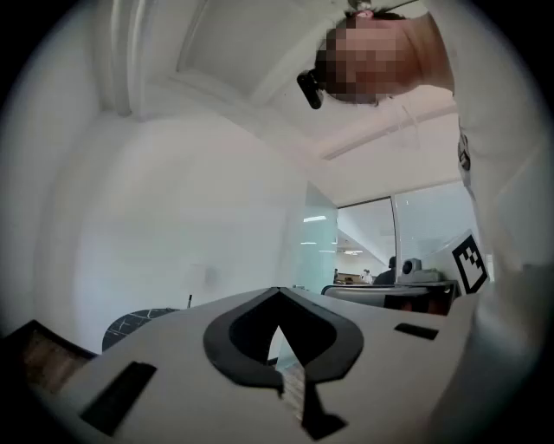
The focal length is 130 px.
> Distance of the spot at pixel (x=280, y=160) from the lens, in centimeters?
149.0
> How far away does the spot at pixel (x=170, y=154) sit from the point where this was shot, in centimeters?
79.8
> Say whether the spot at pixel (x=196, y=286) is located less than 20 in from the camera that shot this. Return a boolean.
false
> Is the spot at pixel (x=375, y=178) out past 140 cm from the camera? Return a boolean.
true
